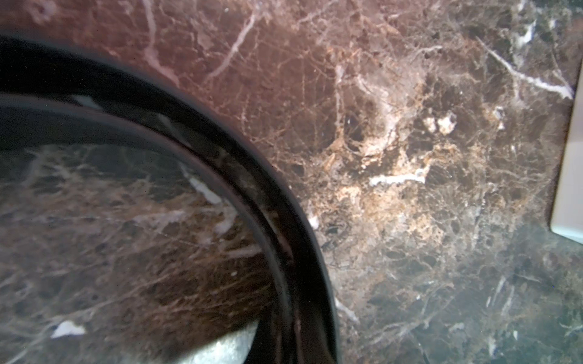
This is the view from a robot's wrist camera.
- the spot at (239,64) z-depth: 3.5 in.
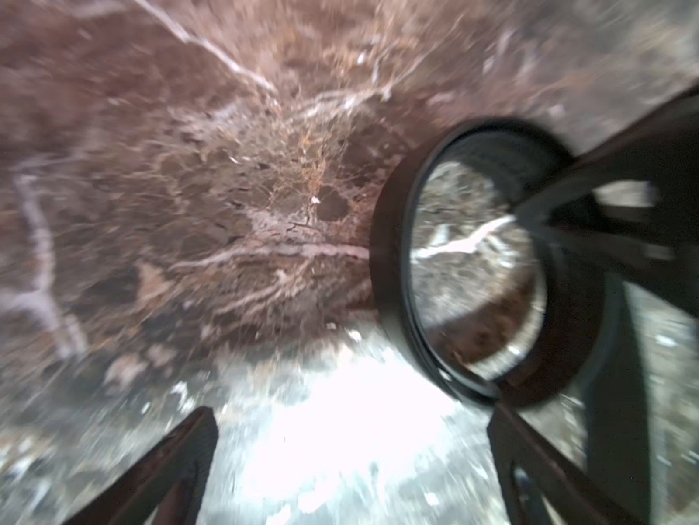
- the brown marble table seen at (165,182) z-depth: 4.9 in.
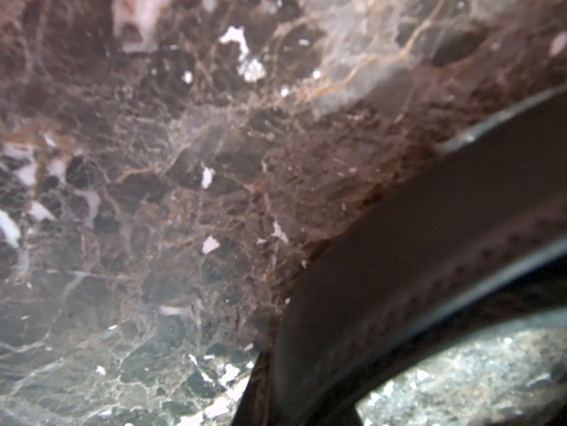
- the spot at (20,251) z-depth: 3.5 in.
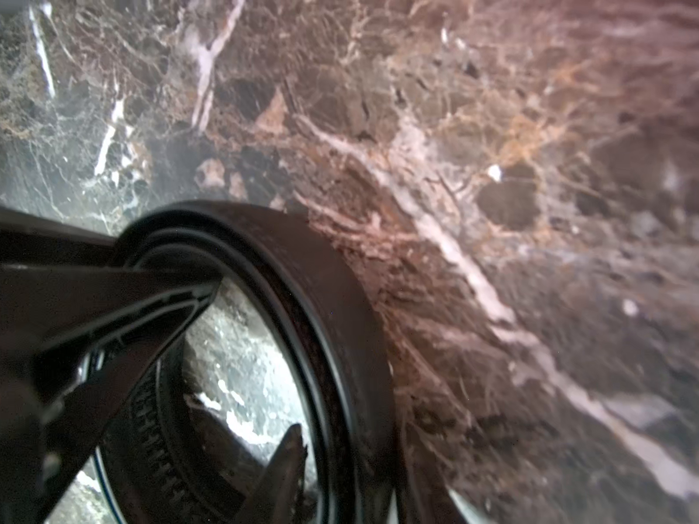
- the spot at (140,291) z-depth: 3.2 in.
